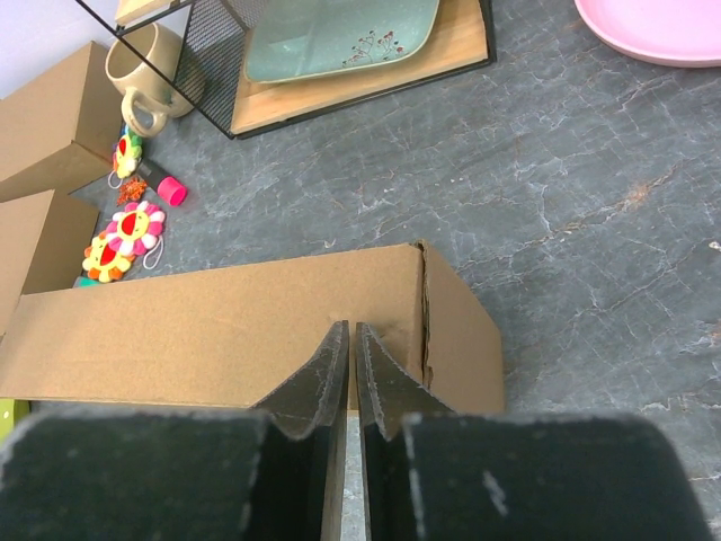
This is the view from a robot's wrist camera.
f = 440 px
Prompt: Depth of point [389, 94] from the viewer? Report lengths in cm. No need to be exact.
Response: 43 centimetres

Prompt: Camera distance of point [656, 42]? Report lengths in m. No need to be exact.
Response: 0.32 metres

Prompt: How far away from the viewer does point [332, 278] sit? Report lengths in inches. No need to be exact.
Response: 7 inches

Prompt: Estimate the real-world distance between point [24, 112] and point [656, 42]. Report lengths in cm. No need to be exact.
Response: 79 centimetres

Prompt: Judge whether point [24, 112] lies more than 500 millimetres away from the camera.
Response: yes

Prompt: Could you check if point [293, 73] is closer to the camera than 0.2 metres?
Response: no

